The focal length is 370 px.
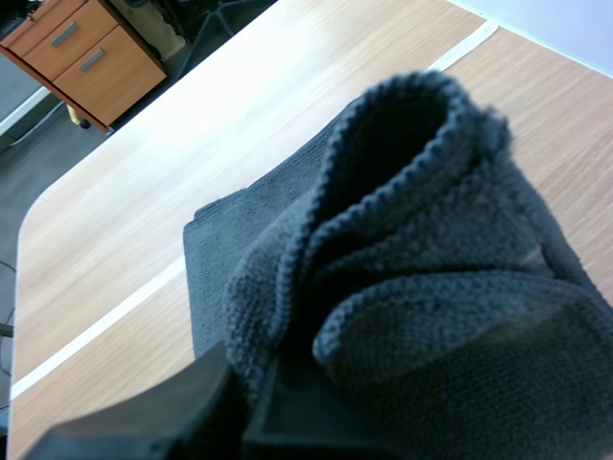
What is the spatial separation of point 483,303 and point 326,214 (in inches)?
1.56

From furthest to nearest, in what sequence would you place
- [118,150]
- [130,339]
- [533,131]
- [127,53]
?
[127,53]
[118,150]
[130,339]
[533,131]

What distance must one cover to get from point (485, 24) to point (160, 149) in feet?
0.94

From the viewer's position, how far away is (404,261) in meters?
0.08

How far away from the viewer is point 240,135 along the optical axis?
12.10 inches

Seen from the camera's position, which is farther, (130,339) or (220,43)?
(220,43)

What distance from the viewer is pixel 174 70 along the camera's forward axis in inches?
77.64

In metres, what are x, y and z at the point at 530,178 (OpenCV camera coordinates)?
(0.113, -0.028, 0.190)

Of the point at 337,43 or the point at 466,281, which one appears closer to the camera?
the point at 466,281

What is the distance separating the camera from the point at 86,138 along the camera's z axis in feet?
6.85

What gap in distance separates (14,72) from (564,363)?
2790 mm

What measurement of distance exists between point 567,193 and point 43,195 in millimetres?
482

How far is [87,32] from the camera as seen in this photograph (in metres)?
1.60

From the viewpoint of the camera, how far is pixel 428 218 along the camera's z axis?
0.08 meters

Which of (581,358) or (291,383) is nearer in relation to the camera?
(291,383)

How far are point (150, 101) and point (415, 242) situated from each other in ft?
7.12

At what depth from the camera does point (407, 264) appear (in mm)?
82

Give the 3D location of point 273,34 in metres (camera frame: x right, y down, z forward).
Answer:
(-0.036, -0.192, 0.356)

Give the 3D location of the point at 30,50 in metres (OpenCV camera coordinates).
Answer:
(-1.184, -0.774, 1.553)

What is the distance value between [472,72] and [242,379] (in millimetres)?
237

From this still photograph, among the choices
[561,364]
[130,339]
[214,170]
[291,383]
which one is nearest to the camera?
[291,383]

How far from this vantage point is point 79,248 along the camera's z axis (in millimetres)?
334

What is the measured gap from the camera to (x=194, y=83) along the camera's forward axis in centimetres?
37.8
